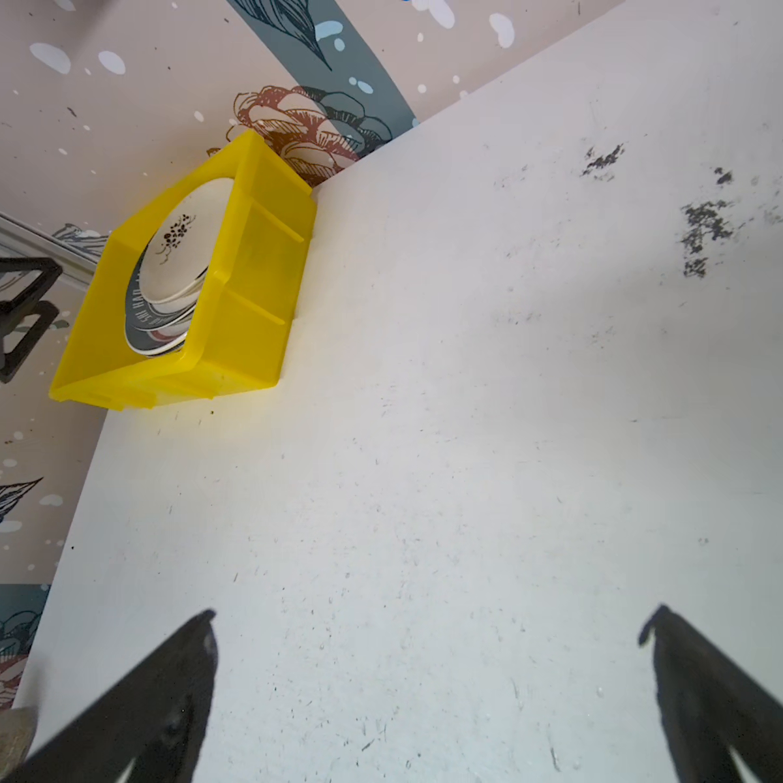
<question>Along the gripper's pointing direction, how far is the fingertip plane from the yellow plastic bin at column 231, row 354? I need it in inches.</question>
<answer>The yellow plastic bin at column 231, row 354 is 12.4in ahead.</answer>
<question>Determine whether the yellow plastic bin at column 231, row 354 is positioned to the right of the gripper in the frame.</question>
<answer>nope</answer>
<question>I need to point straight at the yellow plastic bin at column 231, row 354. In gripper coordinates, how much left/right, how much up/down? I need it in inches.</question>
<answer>It's 7.3in left and 2.8in down in the gripper's frame.</answer>
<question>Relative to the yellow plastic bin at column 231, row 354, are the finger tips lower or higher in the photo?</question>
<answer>The finger tips are lower in the photo.</answer>
